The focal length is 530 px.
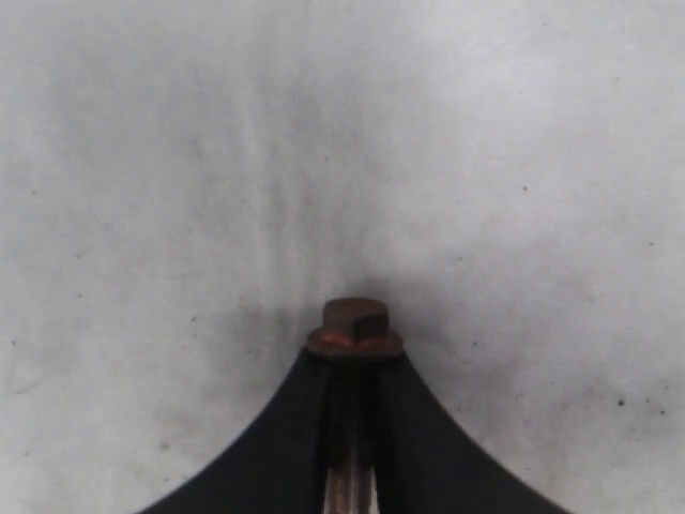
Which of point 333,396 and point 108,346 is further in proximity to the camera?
point 108,346

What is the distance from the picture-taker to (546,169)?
119 millimetres

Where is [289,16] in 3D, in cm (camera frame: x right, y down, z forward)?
(-1.2, -4.8, 11.7)

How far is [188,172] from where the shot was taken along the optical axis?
121mm

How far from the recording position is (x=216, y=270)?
0.401ft

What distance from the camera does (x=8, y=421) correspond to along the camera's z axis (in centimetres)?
12.6

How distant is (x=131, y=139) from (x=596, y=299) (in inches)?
4.38

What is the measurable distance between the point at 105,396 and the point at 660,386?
0.128 m

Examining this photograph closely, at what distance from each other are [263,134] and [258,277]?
33 mm

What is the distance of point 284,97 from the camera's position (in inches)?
4.68

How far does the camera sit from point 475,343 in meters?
0.122

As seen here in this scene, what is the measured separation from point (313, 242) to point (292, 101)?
0.106 ft

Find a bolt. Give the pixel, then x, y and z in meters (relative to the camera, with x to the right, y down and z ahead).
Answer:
(355,324), at (0.003, 0.018, 0.106)

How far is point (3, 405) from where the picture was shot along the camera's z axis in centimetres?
12.6

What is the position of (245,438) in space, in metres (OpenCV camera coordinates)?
(-0.014, 0.030, 0.078)

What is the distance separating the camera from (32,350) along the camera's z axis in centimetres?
12.5
